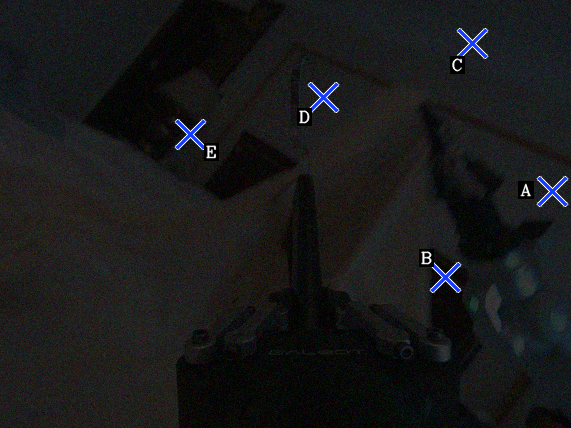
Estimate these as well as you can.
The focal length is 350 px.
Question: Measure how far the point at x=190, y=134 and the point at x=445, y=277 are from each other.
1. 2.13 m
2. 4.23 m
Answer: 1.

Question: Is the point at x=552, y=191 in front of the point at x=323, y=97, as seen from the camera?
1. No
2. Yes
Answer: 2.

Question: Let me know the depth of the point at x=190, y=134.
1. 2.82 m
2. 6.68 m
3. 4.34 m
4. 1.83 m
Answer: 1.

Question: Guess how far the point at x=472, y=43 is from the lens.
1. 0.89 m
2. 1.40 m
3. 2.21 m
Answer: 3.

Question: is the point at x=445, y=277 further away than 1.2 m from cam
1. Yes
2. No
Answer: 1.

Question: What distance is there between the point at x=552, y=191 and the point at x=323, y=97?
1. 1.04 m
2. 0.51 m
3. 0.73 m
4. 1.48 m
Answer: 4.

